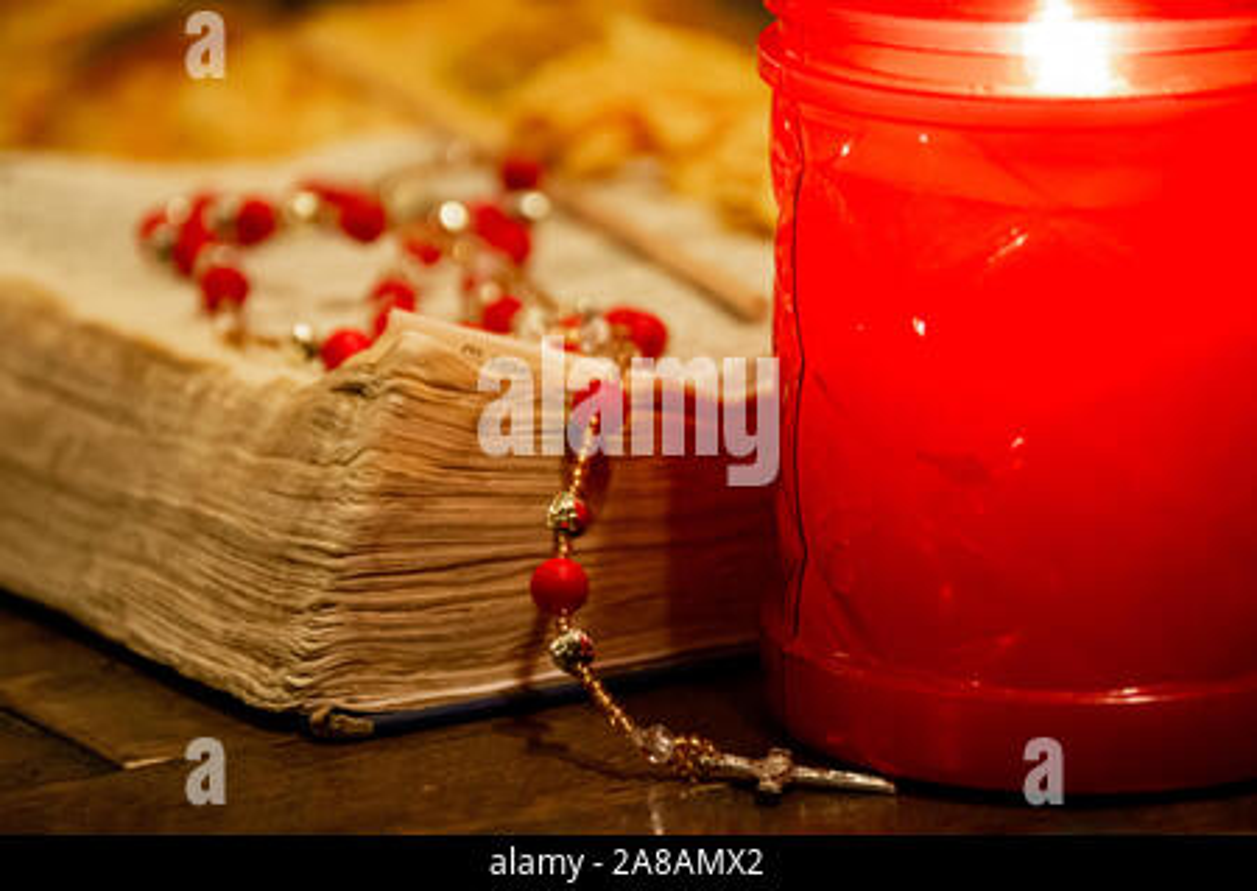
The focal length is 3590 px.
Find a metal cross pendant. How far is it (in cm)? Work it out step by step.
Location: (791, 775)
Edge pixels: (705, 763), (892, 786)
Size in the image = sqrt((892 - 705)^2 + (786 - 763)^2) = 188 px
Real size ≈ 2.6 cm
Distance from the camera = focal length * real size / size in the image = 3590 * 2.6 / 188 = 49.6 cm
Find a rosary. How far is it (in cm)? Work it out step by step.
Location: (490, 308)
Edge pixels: (305, 185), (836, 789)
Size in the image = sqrt((836 - 305)^2 + (789 - 185)^2) = 804 px
Real size ≈ 13.6 cm
Distance from the camera = focal length * real size / size in the image = 3590 * 13.6 / 804 = 60.7 cm
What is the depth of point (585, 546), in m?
0.522
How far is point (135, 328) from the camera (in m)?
0.564
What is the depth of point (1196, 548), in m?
0.482
